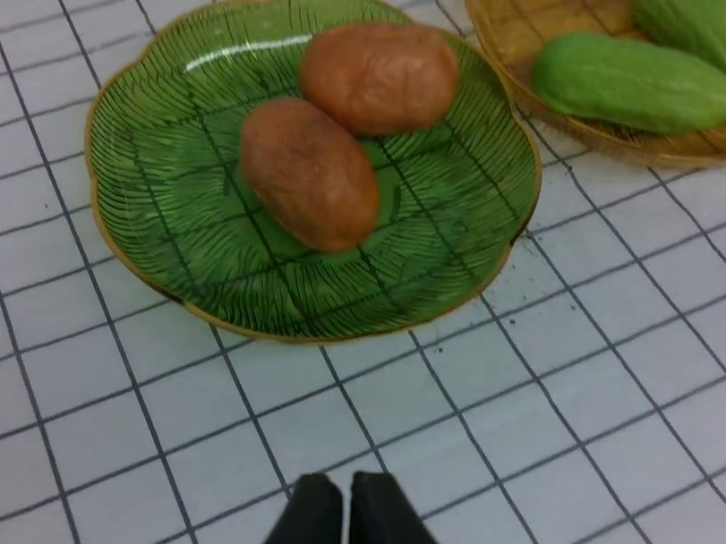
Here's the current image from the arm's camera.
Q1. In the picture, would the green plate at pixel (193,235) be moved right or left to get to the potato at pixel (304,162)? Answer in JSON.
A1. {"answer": "right"}

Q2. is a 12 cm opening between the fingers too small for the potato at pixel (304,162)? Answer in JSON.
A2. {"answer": false}

